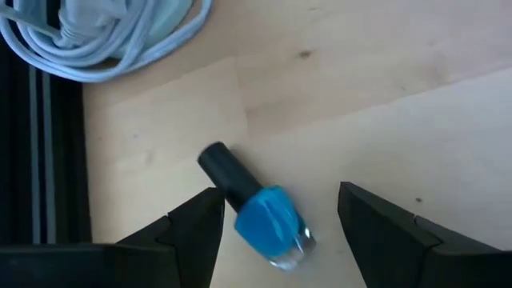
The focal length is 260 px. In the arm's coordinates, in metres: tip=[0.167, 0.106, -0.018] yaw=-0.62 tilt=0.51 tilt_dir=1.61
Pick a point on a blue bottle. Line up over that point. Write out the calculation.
Blue bottle: pixel (268, 224)
Going straight down, the gripper lands at: (282, 191)
Gap right in the image ≈ -0.001 m
Gap up in the image ≈ -0.009 m
Image right, in the arm's axes = (cos(yaw), sin(yaw)) = (cos(-0.62), sin(-0.62)) = (0.814, -0.581)
Image up, in the arm's axes = (-sin(yaw), cos(yaw)) = (0.581, 0.814)
Move = gap right * image right + gap up * image up = -0.001 * (0.814, -0.581) + (-0.009) * (0.581, 0.814) = (-0.006, -0.007) m
Target = tip + move = (0.167, 0.106) + (-0.006, -0.007) = (0.161, 0.099) m
Length of the move = sqrt((-0.006)^2 + (-0.007)^2) = 0.009 m
Already lined up (within 0.02 m)? 0.009 < 0.02, so yes
